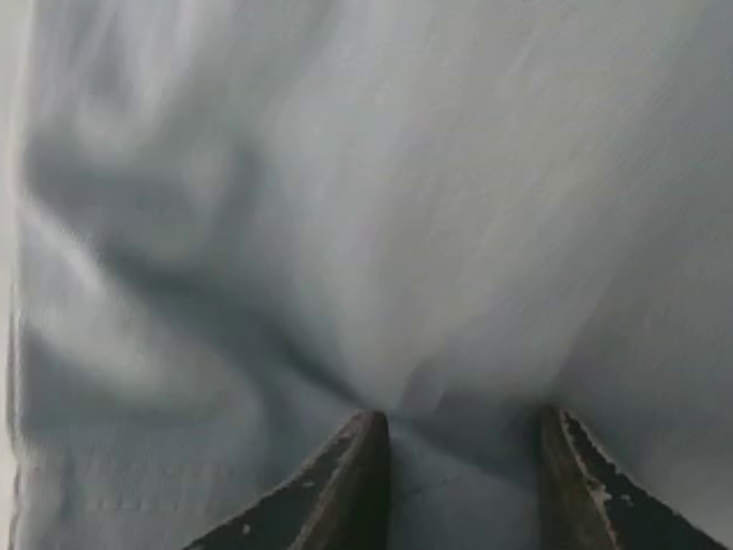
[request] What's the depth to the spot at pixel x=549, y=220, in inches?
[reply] 5.3 inches.
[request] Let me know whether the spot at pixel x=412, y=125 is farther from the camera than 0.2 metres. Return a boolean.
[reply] False
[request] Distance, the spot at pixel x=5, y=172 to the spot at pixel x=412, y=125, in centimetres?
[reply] 9.4 centimetres.
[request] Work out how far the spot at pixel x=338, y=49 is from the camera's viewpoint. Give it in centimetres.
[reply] 14.5 centimetres.
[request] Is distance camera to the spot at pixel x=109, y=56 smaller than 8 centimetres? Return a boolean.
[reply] False
